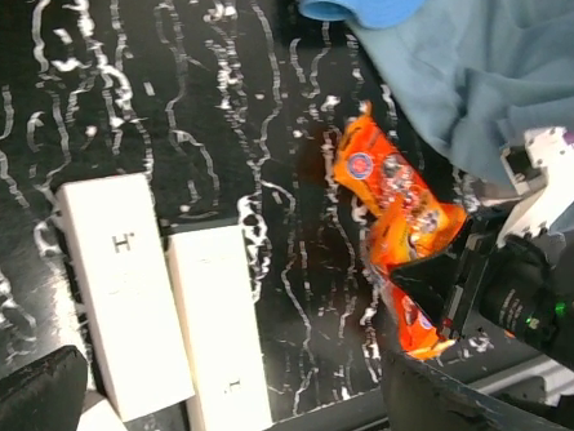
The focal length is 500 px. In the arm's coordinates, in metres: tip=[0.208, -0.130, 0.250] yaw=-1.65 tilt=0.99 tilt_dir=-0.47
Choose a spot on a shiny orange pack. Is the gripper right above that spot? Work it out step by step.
Shiny orange pack: at (428, 230)
Spot straight below the gripper: (66, 322)
Gap right in the picture ≈ 0.352 m
Gap up in the picture ≈ 0.094 m
Picture right, in the arm's axes = (cos(yaw), sin(yaw)) = (cos(-1.65), sin(-1.65)) = (-0.079, -0.997)
Picture up, in the arm's axes = (-sin(yaw), cos(yaw)) = (0.997, -0.079)
Move = gap right × picture right + gap up × picture up = 0.352 × (-0.079, -0.997) + 0.094 × (0.997, -0.079) = (0.066, -0.358) m
New position = tip + move = (0.208, -0.130) + (0.066, -0.358) = (0.274, -0.488) m
Length of the move = √(0.066² + (-0.358)²) = 0.364 m
Lined up (within 0.02 m)? 0.364 ≥ 0.02, so no
